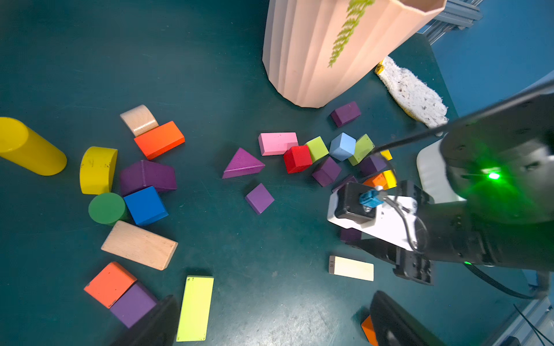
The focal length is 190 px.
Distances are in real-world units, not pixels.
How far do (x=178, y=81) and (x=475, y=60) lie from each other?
73.6 cm

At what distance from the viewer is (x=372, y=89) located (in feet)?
1.399

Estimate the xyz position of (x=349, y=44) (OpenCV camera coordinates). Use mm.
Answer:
(84, -148, 214)

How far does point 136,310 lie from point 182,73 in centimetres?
28.2

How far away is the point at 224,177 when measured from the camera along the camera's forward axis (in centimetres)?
26.1

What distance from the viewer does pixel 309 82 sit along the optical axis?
0.275 meters

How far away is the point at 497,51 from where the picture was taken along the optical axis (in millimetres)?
482

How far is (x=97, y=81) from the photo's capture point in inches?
9.38

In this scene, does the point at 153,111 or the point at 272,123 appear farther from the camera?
the point at 272,123

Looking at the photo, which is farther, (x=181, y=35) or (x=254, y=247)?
(x=181, y=35)

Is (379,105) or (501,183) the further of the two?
(379,105)

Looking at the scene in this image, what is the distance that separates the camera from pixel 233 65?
312 millimetres

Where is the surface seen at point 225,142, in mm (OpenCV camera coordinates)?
(-69, -61, 279)

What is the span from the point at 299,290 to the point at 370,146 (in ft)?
0.877

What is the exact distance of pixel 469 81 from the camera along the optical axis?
20.93 inches

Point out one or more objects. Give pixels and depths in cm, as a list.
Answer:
- flowerpot (315, 59): 24.2 cm

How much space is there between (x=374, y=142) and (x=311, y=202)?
0.197 m

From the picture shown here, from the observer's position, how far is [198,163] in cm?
26.0
